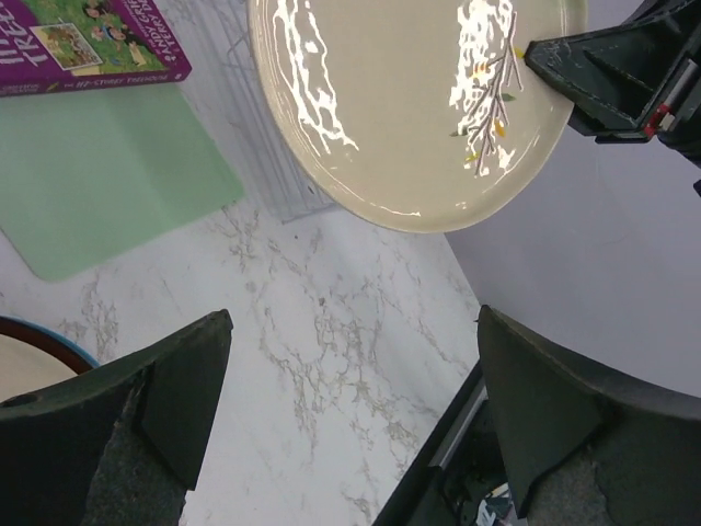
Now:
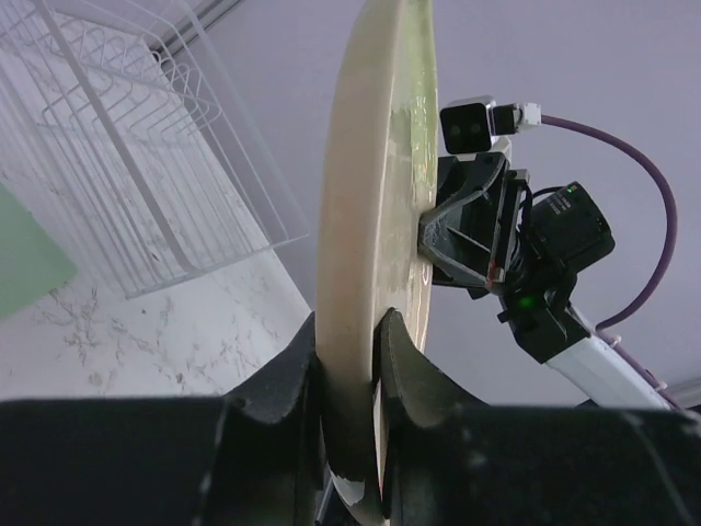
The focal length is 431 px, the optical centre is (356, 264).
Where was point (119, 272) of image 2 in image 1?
[279, 199]
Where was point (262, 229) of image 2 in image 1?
hidden
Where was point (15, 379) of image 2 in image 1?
[191, 273]
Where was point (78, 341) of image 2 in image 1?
[240, 252]
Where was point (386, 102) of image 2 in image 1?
moved
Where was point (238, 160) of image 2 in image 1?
hidden
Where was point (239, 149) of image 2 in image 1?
hidden
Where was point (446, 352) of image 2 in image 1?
[610, 328]
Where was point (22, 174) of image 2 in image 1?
[209, 107]
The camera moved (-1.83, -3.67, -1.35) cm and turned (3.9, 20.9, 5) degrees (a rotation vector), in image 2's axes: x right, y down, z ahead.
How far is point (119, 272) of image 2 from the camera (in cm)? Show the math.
In image 1: (279, 199)
Lens distortion: small
Corrected for the turn = (279, 199) rotated by (-3.9, -20.9, -5) degrees = (93, 237)
Disparity in y = 237 - 272 = -35 px
Pixels from centre = 237 - 264 = -27 px
Depth = (focal length · move down - pixels from centre · move ahead) / disparity = (431 · (-3.67) - (-27) · (-1.35)) / (-35) = (-1581.77 - 36.45) / (-35) = -1618.22 / (-35) = 46.2 cm
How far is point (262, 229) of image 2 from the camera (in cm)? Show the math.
In image 1: hidden, so can't triangulate
Estimated depth ≈ 81.8 cm
